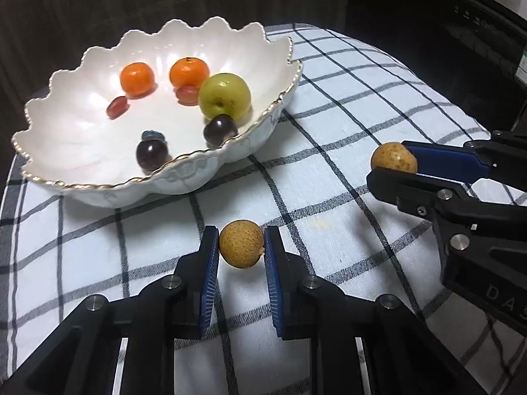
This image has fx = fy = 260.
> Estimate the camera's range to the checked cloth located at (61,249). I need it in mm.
Roughly 167 mm from the viewpoint.
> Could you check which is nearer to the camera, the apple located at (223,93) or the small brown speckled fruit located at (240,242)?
the small brown speckled fruit
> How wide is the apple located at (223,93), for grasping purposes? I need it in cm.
The apple located at (223,93): about 4.6 cm.
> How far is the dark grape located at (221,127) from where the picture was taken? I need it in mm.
207 mm or so.
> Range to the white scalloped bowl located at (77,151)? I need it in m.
It's 0.226 m away.
